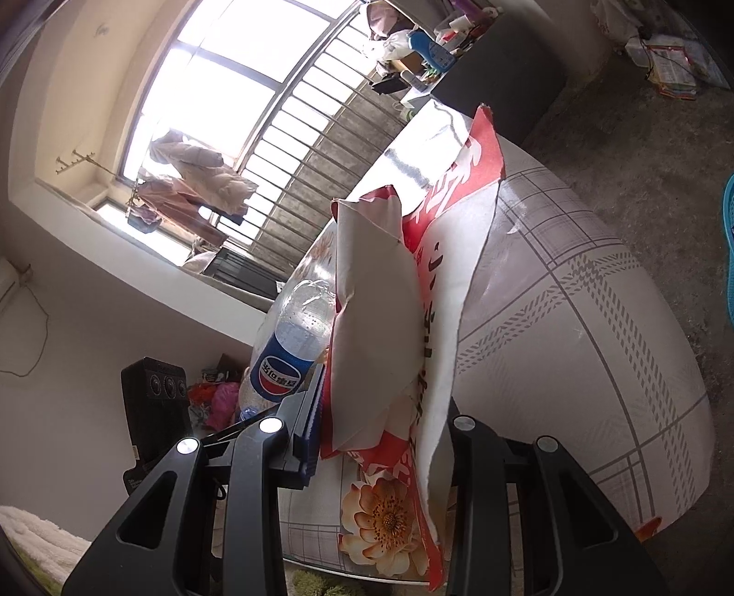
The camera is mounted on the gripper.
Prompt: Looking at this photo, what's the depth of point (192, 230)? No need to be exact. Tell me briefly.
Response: Point (192, 230) sits 1.8 m from the camera.

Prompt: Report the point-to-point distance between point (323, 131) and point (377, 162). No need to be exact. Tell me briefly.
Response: The estimated distance from point (377, 162) to point (323, 131) is 1.9 m.

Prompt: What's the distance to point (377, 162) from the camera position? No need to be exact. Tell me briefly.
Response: Seen from the camera, point (377, 162) lies at a depth of 0.5 m.

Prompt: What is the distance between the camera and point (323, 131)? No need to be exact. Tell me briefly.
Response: Looking through the camera, point (323, 131) is about 2.0 m away.

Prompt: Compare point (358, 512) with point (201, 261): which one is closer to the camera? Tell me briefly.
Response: Point (358, 512) and point (201, 261) differ in depth, and the closer of them is point (358, 512).

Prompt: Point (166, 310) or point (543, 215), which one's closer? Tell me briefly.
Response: Depth-wise, of point (543, 215) and point (166, 310), the nearer is point (543, 215).

